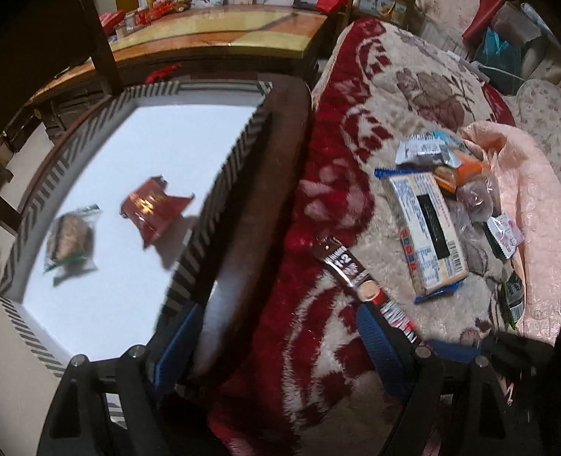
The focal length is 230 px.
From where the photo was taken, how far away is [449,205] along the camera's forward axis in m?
0.206

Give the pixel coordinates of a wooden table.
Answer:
[223,34]

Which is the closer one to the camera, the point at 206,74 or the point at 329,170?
the point at 329,170

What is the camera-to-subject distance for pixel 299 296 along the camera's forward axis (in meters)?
0.169

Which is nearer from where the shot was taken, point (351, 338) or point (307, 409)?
point (307, 409)

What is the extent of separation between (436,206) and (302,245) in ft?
0.421

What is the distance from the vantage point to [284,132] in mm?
234

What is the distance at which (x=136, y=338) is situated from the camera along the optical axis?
12.3 cm

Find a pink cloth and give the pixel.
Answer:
(544, 217)

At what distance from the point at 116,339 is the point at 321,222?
0.192 m

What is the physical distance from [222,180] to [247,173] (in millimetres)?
49

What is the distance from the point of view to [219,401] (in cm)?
12.8

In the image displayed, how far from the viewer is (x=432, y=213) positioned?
169mm

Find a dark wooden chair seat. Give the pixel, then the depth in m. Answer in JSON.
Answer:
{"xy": [260, 194], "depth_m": 0.190}

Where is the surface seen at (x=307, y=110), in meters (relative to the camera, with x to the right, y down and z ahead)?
(0.034, -0.148, 0.261)

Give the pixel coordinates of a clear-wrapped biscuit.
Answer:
(71, 237)

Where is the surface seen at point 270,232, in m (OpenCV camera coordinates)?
(-0.008, 0.003, 0.176)

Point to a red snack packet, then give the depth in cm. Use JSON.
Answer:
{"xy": [153, 209], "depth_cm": 14.5}

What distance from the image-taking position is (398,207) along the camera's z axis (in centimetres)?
17.8

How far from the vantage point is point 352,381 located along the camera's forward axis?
13.4cm

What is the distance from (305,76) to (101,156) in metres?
0.490

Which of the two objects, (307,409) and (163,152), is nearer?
(307,409)
